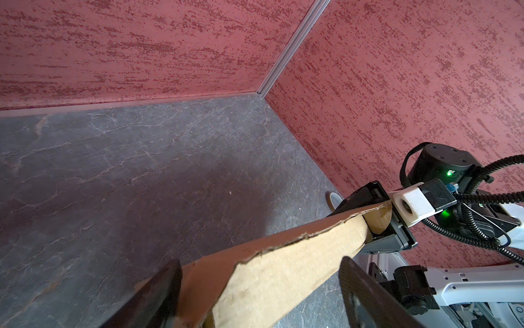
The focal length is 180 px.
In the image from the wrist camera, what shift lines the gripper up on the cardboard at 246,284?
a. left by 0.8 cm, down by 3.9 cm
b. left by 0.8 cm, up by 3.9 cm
a
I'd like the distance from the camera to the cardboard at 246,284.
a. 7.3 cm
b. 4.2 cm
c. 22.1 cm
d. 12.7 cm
d
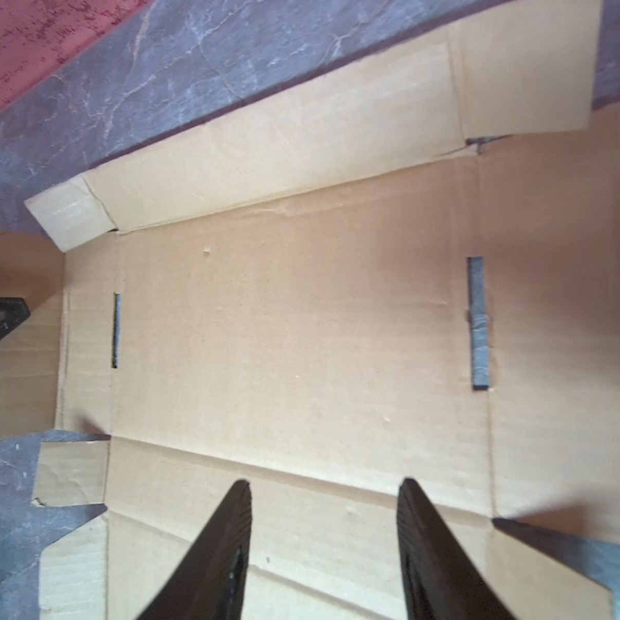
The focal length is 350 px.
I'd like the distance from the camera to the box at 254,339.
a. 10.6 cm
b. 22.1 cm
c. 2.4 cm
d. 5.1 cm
b
